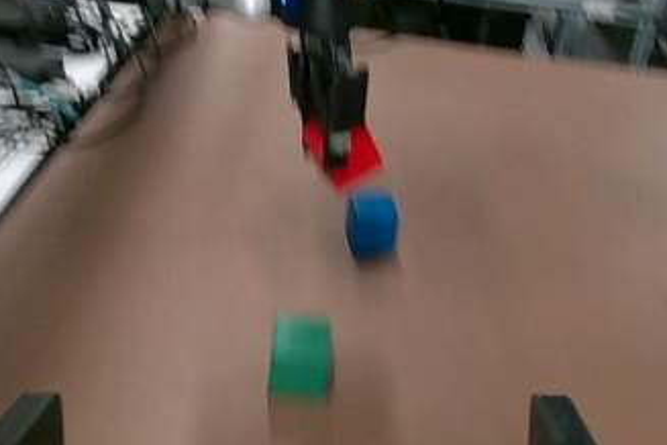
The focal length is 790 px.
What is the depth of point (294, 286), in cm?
82.2
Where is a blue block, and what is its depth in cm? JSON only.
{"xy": [372, 211], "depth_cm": 88.4}
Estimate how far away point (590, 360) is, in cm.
77.4
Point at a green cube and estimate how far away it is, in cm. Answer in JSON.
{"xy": [304, 337], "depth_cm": 68.8}
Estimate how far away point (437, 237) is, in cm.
94.6
